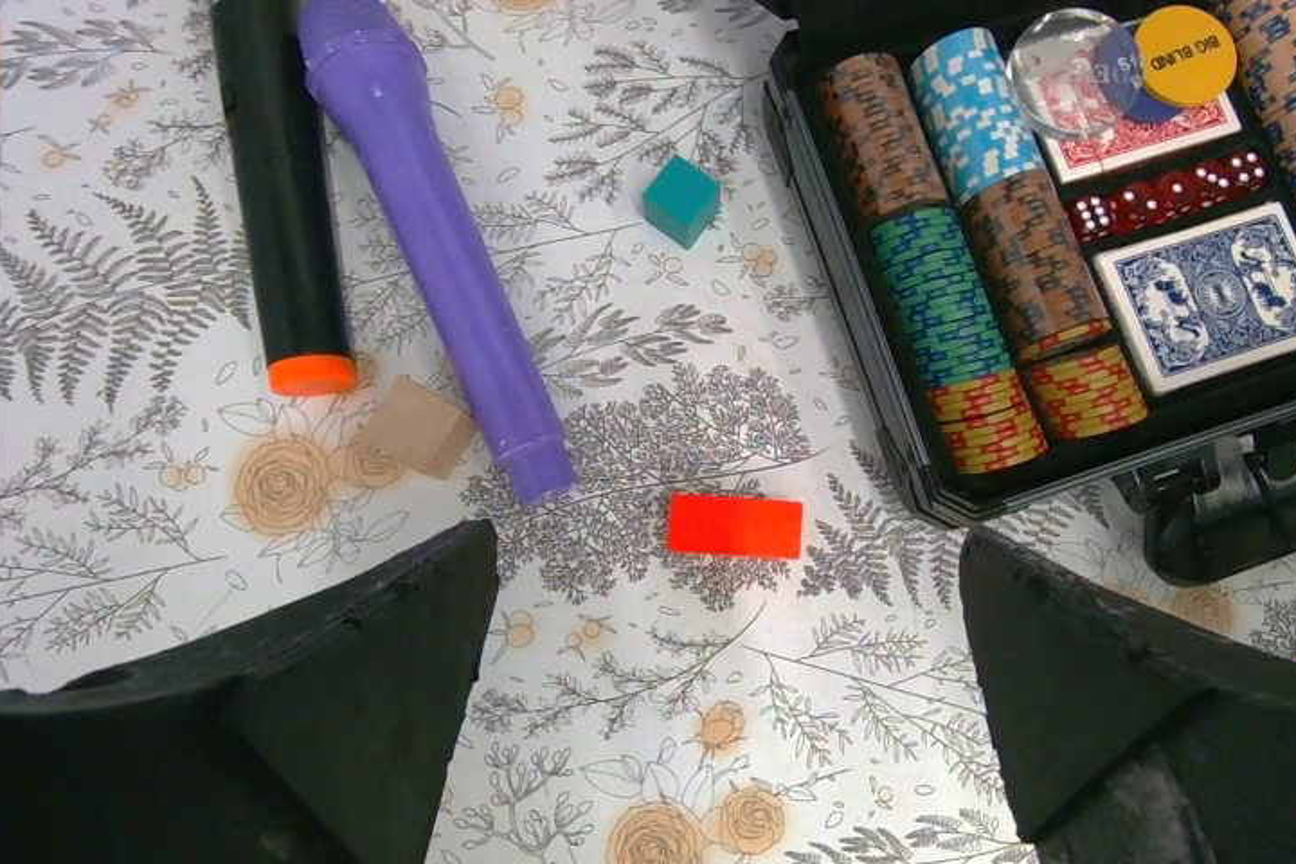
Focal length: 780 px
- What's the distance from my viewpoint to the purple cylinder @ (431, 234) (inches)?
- 12.5in
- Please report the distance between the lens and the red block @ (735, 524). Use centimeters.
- 31.8cm
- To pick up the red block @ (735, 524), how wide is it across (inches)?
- 1.0in
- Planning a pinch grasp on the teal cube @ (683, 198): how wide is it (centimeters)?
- 3.1cm
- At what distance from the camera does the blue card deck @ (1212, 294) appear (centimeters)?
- 33.2cm
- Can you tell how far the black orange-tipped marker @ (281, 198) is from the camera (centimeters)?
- 31.8cm
